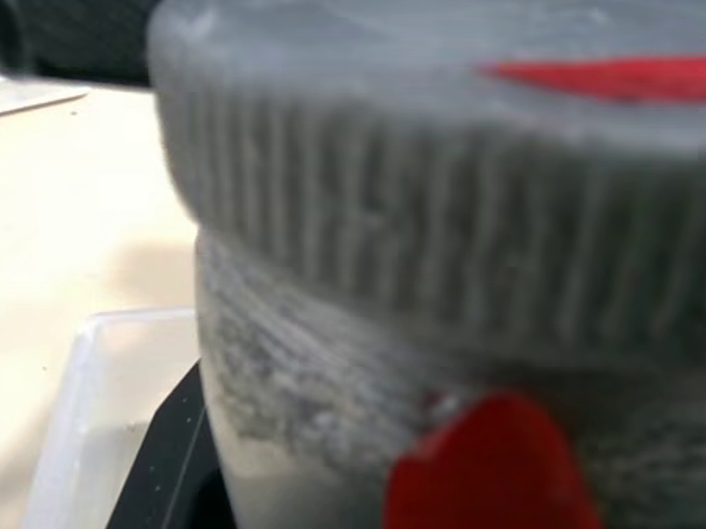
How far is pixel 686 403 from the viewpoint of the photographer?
54 millimetres

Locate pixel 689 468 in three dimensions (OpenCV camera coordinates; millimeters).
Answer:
(31, 19, 55)

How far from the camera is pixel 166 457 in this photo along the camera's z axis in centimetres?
6.8

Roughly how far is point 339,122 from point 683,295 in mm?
32

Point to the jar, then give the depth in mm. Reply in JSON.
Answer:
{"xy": [522, 493], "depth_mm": 55}

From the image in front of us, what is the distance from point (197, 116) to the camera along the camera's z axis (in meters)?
0.059

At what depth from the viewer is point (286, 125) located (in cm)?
5.4

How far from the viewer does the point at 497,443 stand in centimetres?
5.5

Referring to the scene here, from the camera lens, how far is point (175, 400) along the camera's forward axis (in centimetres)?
7.9

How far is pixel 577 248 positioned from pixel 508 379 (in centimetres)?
1.4

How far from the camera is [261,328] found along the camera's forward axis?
0.064 metres

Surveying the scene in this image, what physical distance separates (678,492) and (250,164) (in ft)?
0.165

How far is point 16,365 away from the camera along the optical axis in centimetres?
25.5

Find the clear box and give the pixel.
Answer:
[47,484]

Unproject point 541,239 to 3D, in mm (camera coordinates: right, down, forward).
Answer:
(16, -2, 50)
